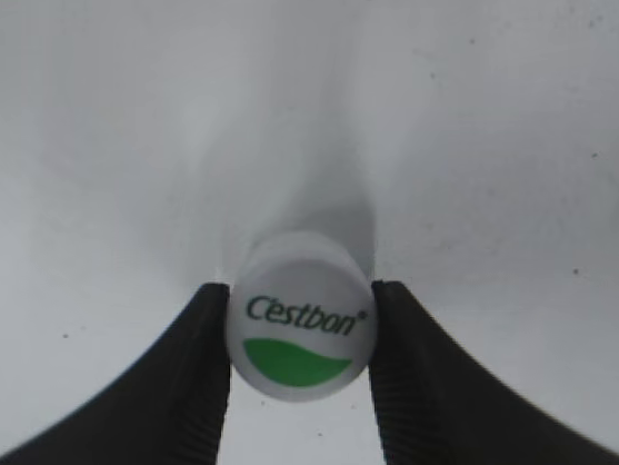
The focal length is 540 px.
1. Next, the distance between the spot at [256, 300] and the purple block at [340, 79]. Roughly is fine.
This photo doesn't show any purple block.
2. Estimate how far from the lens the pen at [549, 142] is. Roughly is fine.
I don't see the pen anywhere in the frame.
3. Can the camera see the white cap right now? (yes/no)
Yes
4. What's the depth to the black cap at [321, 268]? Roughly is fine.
No black cap in view, so I can't say.
